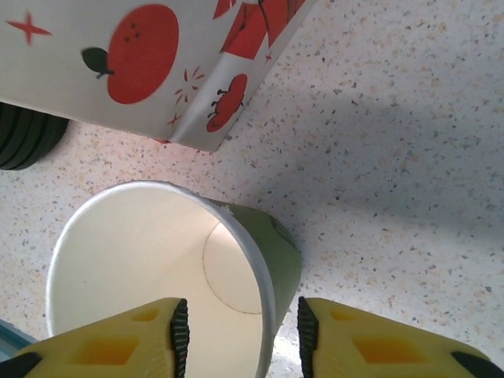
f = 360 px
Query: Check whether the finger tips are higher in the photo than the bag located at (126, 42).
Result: No
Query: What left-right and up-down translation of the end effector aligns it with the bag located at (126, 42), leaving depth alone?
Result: Left by 1.5 inches and up by 2.4 inches
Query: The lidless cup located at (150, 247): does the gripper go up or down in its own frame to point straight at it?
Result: Down
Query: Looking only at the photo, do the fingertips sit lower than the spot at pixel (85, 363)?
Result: No
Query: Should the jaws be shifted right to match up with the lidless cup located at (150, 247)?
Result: No
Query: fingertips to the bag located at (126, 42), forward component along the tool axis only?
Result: 2.2 inches
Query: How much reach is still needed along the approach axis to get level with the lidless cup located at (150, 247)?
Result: 2.9 inches
